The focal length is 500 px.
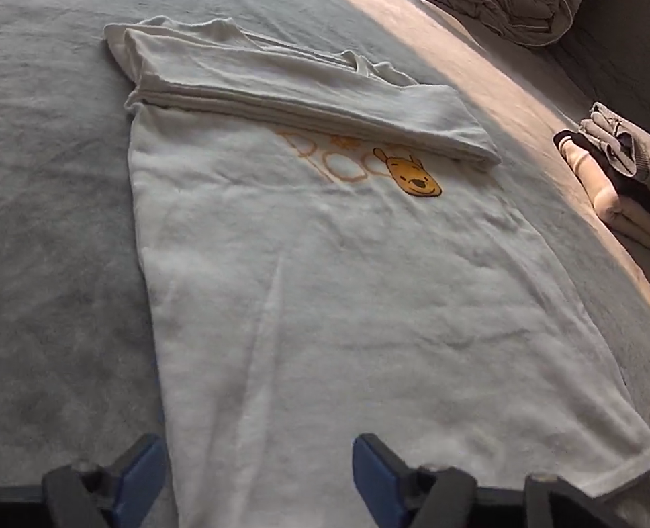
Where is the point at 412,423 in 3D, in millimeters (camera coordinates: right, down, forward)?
(46, 79, 243)

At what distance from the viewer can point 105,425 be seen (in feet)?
0.579

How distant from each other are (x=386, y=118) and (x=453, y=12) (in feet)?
2.512

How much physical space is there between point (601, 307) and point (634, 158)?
0.234 m

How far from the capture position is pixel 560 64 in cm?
113.6

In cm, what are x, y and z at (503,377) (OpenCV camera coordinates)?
(11.4, 6.8, 29.7)

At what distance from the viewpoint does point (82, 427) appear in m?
0.171

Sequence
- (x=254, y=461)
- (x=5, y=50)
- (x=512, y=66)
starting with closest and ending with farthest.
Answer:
(x=254, y=461)
(x=5, y=50)
(x=512, y=66)

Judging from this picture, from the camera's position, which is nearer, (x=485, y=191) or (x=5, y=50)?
(x=5, y=50)

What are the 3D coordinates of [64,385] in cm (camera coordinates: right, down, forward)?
(-10.4, 4.7, 17.9)

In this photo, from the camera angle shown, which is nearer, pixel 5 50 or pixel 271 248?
pixel 271 248

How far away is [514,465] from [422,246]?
15.7 cm

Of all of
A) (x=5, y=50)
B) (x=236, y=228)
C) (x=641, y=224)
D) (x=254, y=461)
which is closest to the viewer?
(x=254, y=461)

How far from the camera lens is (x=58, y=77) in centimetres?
30.5

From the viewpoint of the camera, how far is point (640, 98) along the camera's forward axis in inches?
38.00

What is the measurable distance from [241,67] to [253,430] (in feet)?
0.999

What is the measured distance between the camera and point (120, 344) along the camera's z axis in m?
0.202

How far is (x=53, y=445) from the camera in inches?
6.35

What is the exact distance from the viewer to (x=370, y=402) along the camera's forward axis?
240mm

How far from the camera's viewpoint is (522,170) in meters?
0.539

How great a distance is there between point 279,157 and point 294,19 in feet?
1.026

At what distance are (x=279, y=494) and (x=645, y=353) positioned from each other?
41.5 cm
